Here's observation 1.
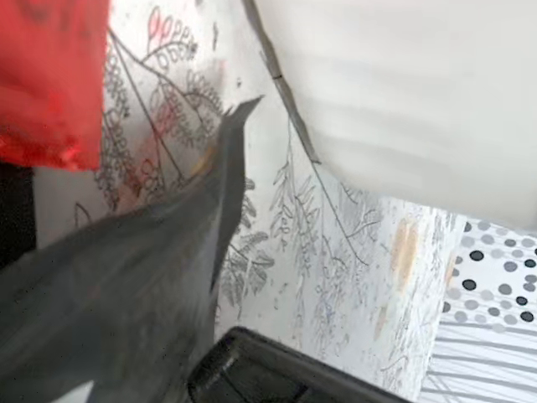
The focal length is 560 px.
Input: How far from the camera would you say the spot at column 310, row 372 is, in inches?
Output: 5 in.
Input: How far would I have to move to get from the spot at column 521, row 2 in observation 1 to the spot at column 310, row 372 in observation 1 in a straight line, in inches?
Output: 3 in.
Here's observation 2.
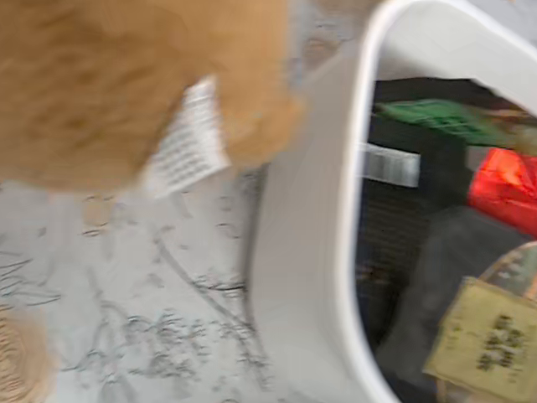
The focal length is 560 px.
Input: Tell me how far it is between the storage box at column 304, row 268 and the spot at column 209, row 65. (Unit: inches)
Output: 4 in.
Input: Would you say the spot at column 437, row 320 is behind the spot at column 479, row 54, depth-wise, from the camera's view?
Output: No.
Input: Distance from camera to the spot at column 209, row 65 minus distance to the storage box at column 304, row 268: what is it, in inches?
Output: -3 in.
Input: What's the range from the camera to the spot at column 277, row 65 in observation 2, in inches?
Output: 6 in.
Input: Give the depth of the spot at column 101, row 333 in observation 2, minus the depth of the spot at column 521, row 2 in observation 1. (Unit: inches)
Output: 5 in.
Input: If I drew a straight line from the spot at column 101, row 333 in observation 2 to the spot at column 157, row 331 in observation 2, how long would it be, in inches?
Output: 1 in.
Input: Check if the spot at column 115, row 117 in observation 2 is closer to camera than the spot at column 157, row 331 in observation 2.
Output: Yes.
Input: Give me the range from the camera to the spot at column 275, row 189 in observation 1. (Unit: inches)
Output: 6 in.
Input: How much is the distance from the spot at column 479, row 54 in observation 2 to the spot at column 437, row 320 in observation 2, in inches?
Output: 4 in.
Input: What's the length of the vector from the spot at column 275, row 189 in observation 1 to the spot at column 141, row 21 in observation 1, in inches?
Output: 3 in.
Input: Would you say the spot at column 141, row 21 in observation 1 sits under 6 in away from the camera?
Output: Yes.
